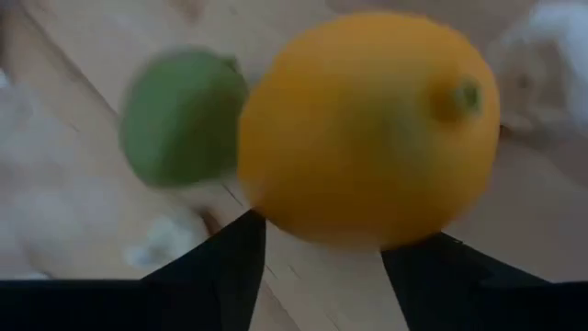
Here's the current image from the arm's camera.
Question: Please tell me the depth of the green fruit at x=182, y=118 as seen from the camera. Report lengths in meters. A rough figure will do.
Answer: 0.11 m.

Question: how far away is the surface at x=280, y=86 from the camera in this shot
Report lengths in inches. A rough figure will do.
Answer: 3 in.

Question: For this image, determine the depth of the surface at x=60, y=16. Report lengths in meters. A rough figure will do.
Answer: 0.20 m.

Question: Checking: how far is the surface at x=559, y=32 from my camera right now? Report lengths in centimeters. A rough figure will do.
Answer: 7 cm.

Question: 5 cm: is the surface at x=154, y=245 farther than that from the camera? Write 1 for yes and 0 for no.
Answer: 1

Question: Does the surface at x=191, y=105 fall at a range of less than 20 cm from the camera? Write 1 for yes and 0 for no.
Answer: 1

